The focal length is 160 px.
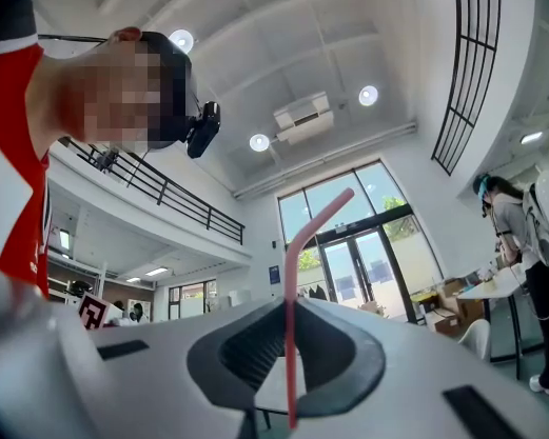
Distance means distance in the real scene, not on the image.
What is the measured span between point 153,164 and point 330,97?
464.2cm

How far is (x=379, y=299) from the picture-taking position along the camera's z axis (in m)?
2.682

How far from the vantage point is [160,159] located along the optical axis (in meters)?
3.167

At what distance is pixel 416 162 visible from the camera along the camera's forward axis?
2.981 metres

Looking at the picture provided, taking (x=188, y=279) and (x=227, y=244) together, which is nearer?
(x=227, y=244)

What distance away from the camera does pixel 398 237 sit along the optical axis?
294.1 cm

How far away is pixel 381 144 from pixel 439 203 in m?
2.280

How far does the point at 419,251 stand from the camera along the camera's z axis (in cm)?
258.8

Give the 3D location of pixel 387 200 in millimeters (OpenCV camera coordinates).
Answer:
(2798, -480, 3366)

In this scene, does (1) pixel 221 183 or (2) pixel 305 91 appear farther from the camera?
(1) pixel 221 183

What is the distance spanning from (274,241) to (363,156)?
3392 mm

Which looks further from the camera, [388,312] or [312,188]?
[312,188]

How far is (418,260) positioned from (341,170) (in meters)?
3.049

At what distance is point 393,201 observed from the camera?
3274mm

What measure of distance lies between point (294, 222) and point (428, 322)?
3.820 m

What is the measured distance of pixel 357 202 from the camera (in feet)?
12.249

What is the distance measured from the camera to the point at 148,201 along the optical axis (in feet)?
8.060

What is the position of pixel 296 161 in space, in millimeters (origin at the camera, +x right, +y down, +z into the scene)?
(658, -1787, 4675)

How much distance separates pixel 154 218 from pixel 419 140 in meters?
6.548

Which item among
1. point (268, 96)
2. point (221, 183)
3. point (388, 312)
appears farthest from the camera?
point (221, 183)

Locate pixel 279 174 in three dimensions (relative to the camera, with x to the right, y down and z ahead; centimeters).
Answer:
(13.5, -127.4, 436.7)

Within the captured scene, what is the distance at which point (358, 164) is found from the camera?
157.25 inches

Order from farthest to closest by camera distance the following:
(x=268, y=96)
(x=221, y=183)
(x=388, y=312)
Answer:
1. (x=221, y=183)
2. (x=268, y=96)
3. (x=388, y=312)
